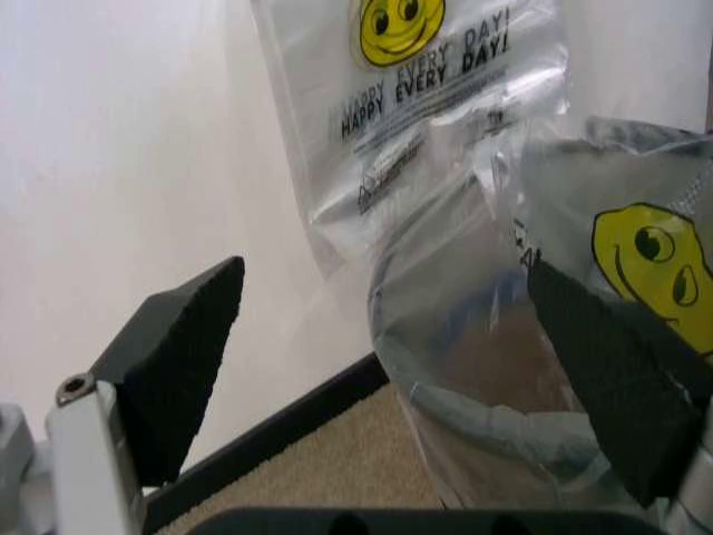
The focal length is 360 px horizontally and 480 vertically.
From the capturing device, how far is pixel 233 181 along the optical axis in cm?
42.5

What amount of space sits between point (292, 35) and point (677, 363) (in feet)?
1.097

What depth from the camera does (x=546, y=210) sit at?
10.68 inches

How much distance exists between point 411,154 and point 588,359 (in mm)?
368

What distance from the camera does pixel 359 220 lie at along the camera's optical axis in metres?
0.416

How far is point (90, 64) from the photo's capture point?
1.169 ft

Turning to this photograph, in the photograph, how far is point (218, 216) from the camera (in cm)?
43.2

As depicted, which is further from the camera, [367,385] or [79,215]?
[367,385]

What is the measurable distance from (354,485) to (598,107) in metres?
0.545

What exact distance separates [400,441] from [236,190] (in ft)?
1.088

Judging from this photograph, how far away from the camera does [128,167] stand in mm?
391

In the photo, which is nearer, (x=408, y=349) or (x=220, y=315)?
(x=220, y=315)

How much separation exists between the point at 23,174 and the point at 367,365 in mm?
442

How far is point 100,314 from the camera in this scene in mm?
425

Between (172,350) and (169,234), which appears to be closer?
(172,350)

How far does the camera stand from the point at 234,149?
0.416 meters

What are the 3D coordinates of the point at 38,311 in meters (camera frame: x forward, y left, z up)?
(0.405, 0.362, -0.037)

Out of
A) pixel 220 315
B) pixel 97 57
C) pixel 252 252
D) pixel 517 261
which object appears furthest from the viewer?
pixel 252 252

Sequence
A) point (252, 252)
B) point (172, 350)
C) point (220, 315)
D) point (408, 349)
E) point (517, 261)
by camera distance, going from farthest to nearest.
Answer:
point (252, 252), point (517, 261), point (408, 349), point (220, 315), point (172, 350)

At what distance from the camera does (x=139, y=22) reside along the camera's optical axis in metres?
0.358

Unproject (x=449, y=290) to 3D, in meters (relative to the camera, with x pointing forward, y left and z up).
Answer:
(0.269, -0.070, -0.012)

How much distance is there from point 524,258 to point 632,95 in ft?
1.450

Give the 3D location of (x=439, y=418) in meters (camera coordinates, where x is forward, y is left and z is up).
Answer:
(0.169, -0.039, -0.053)
